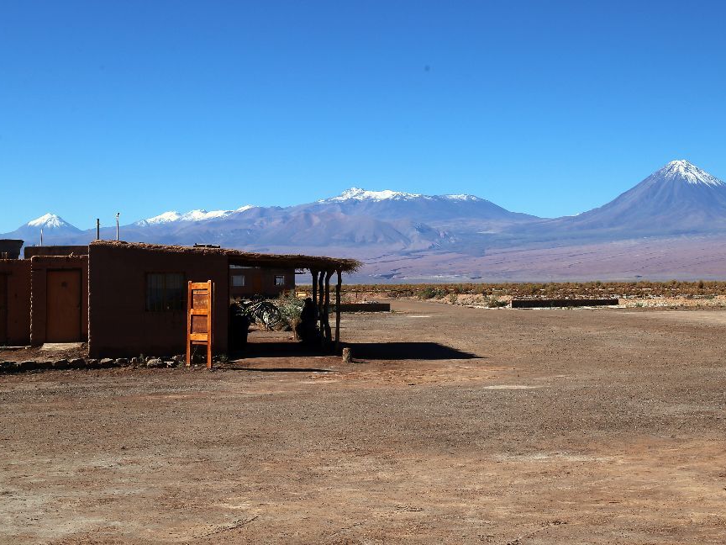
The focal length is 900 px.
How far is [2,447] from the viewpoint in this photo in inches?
392

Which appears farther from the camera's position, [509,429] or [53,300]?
[53,300]

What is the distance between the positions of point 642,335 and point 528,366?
959 cm

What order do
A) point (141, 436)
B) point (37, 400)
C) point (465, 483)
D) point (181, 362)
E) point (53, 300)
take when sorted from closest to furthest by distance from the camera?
point (465, 483) < point (141, 436) < point (37, 400) < point (181, 362) < point (53, 300)

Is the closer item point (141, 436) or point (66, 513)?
point (66, 513)

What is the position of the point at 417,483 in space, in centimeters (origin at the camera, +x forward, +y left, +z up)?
(813, -49, -190)

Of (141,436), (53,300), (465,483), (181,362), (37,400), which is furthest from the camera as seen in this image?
(53,300)

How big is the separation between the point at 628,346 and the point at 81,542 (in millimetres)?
18356

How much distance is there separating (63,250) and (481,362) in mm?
14896

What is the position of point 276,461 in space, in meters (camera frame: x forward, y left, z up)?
(9.18, 0.87, -1.91)

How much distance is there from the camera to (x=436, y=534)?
256 inches

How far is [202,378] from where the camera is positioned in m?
16.4

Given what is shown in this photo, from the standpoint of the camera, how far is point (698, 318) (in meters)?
35.3

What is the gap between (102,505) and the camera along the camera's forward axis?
7428 millimetres

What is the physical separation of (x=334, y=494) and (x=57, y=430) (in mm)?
4731

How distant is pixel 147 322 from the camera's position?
1868cm

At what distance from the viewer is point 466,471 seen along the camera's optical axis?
337 inches

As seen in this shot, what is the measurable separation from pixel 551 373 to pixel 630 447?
7.31 metres

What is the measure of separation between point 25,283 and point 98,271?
4.99m

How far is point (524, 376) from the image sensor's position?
16434mm

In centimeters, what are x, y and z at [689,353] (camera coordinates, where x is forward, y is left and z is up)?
(2055, -755, -188)

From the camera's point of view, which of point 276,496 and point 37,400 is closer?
point 276,496

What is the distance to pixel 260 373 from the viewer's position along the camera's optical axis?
56.4 ft
